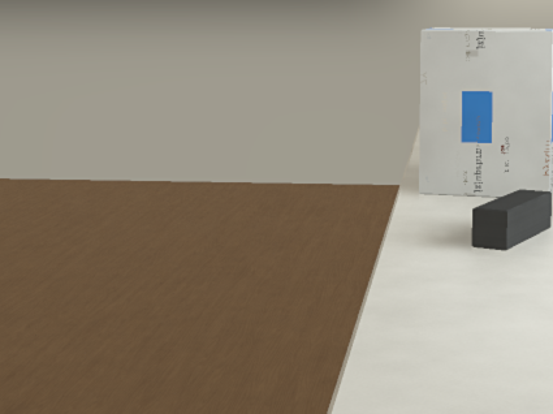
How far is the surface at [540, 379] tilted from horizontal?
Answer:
0 degrees
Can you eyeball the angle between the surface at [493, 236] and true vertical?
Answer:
0 degrees
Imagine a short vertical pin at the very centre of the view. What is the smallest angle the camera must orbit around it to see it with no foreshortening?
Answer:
10 degrees
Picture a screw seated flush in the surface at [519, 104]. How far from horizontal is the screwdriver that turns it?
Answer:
0 degrees
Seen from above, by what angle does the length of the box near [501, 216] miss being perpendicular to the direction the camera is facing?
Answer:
59 degrees
